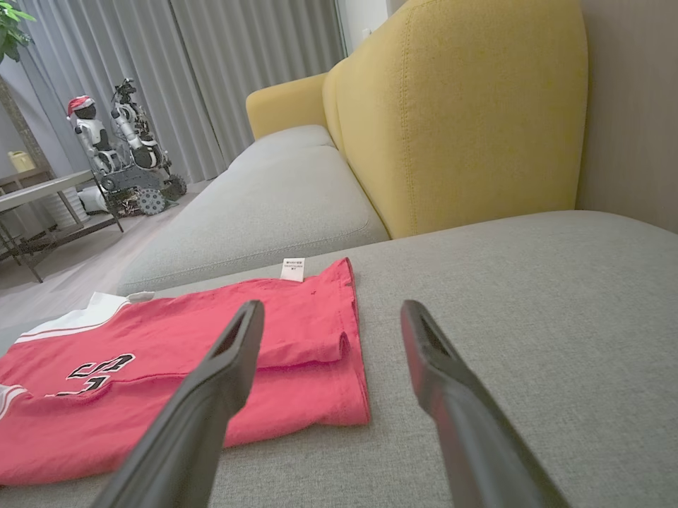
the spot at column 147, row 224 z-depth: 2.50 m
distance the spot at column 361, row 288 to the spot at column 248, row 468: 0.21 m
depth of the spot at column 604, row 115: 0.54 m
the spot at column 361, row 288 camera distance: 0.37 m
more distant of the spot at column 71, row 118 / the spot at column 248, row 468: the spot at column 71, row 118
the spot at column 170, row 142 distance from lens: 3.50 m
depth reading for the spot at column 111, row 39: 3.15 m
